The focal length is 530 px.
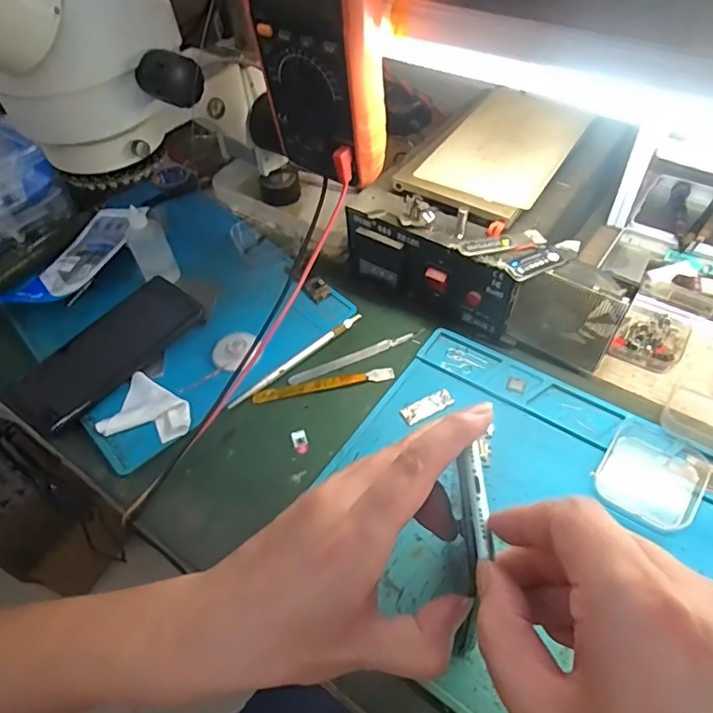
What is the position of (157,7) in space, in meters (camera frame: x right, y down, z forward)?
(-0.129, -0.225, 0.345)

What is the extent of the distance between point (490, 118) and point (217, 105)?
254 mm

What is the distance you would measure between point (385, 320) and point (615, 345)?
20.2 centimetres

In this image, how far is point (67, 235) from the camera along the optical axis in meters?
0.590

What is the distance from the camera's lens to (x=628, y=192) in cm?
52.9

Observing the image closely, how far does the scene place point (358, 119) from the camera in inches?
14.14

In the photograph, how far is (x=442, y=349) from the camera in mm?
472

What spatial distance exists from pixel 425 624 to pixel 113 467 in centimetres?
29.4

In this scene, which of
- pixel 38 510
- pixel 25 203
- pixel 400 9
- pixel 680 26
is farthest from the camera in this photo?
pixel 38 510

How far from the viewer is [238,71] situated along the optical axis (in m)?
0.447

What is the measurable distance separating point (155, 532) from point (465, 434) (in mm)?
267

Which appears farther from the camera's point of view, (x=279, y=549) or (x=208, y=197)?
(x=208, y=197)

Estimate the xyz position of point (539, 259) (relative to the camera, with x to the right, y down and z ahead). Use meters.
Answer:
(0.139, -0.073, 0.404)

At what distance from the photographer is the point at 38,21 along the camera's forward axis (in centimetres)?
29.6

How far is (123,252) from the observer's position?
1.783ft

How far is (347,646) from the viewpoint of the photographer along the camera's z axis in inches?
8.62

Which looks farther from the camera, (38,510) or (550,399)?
(38,510)

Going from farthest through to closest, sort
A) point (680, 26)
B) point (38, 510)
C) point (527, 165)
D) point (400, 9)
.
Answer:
1. point (38, 510)
2. point (527, 165)
3. point (680, 26)
4. point (400, 9)

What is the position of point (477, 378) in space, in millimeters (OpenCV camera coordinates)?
(102, 19, 451)

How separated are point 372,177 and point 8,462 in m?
1.141

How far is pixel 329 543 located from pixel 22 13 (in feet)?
1.042

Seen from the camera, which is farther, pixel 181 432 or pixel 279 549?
pixel 181 432

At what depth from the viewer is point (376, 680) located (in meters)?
0.317
